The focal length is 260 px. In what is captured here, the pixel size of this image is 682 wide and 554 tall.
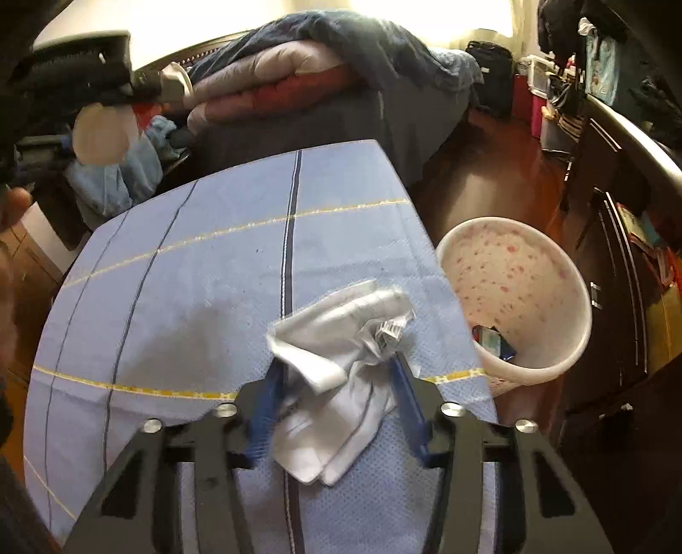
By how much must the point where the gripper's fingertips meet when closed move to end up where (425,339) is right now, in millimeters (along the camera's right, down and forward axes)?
(50, -9, 15)

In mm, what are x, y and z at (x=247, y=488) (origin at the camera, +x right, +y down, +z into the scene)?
(-48, 106, 106)

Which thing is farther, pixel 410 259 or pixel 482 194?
pixel 482 194

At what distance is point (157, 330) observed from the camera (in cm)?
17.8

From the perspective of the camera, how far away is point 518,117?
1.595 metres

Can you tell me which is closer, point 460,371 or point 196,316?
point 460,371

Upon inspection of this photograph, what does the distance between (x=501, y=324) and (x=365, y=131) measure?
0.484m

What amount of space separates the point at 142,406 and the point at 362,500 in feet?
0.533

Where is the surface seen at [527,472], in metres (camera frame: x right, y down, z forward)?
(0.051, 0.048, 0.043)

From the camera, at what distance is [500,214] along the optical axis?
0.920m

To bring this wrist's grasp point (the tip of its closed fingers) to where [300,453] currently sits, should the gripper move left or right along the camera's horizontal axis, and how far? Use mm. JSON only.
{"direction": "left", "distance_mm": 18}

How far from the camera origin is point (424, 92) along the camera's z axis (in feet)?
2.101

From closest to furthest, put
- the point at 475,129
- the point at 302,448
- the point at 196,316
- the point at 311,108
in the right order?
the point at 302,448
the point at 196,316
the point at 311,108
the point at 475,129

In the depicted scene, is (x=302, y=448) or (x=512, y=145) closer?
(x=302, y=448)

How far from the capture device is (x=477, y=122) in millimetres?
1549

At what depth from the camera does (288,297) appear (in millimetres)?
177

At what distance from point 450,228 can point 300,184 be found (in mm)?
801

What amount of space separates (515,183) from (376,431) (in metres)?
1.453

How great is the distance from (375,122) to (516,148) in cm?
155.1

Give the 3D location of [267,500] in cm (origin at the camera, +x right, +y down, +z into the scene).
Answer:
(-3.7, 11.0, 10.2)

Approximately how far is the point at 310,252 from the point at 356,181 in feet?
0.358

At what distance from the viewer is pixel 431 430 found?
69 mm

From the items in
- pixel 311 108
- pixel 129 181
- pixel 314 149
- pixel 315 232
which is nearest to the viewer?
pixel 315 232

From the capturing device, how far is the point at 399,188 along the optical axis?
0.237 meters

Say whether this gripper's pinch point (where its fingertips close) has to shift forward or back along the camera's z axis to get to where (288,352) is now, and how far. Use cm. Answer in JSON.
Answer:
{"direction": "back", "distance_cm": 2.3}

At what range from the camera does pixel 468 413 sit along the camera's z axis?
0.230 feet

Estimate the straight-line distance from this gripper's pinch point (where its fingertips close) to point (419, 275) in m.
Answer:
0.084
